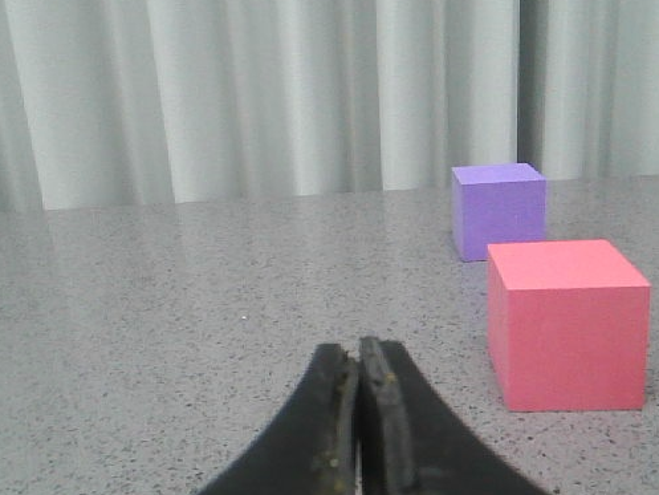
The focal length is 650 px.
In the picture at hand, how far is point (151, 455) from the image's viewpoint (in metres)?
0.287

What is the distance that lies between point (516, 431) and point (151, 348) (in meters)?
0.213

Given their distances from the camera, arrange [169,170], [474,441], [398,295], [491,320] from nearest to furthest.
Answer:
[474,441] < [491,320] < [398,295] < [169,170]

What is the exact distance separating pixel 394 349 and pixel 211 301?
1.132 ft

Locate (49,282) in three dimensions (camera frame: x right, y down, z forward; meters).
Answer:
(-0.214, 0.026, 0.511)

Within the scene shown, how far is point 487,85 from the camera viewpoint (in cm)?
68.2

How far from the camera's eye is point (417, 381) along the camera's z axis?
102mm

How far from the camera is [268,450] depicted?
82 millimetres

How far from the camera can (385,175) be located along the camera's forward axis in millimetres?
718

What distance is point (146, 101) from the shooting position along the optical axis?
0.723 meters

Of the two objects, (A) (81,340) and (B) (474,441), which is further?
(A) (81,340)

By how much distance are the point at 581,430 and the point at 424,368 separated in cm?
8.5

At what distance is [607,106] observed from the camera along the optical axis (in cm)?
71.0

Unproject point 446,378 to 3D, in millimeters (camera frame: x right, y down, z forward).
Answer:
(59, 66, 327)

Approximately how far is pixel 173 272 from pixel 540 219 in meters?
0.280

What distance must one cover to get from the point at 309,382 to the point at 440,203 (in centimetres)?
55.6

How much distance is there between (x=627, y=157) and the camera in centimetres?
72.0

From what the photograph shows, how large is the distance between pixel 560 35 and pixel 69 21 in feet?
1.666

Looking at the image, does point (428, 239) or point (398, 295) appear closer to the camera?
point (398, 295)

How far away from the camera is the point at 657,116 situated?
2.275 ft

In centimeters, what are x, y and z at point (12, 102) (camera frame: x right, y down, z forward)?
(-33.8, -15.5, 71.4)

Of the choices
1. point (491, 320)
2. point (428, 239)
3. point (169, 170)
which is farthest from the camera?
point (169, 170)

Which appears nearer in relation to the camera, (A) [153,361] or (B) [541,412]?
(B) [541,412]
